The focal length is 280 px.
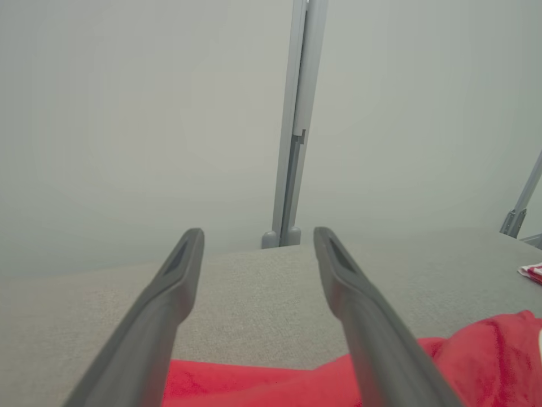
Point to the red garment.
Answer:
[263, 384]

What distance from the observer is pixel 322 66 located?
62.3cm

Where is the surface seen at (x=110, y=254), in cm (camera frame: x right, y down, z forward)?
(-35.2, 11.3, 59.3)

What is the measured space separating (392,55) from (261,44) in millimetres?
326

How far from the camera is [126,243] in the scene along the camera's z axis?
23.58 inches

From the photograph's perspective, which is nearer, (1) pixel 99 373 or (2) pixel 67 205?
(1) pixel 99 373

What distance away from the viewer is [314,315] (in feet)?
0.943

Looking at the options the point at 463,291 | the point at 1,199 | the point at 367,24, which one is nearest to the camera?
the point at 463,291

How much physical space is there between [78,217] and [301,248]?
17.62 inches

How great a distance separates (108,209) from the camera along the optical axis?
0.557 m

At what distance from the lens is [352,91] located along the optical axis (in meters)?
0.669

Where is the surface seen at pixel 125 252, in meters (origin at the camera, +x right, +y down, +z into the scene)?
(-0.326, 0.109, 0.605)

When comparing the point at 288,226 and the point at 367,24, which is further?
the point at 288,226

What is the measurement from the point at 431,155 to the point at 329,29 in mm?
481

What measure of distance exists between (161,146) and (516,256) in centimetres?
67.3

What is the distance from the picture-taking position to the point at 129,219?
58.2 centimetres

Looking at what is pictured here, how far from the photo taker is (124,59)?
47.7 centimetres

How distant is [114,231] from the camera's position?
0.579 m
